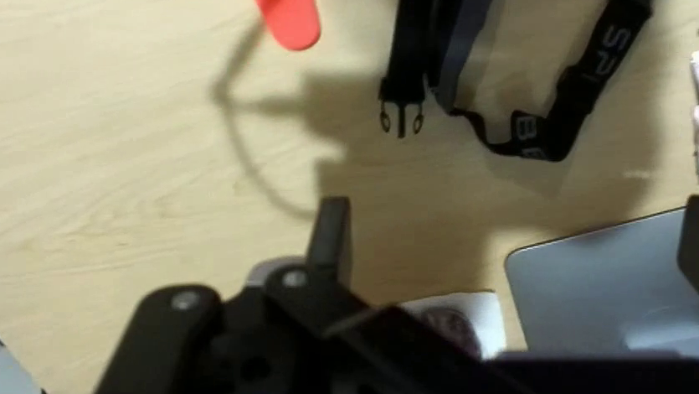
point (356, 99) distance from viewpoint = 451 millimeters
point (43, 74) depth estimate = 455 millimeters
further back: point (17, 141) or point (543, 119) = point (17, 141)
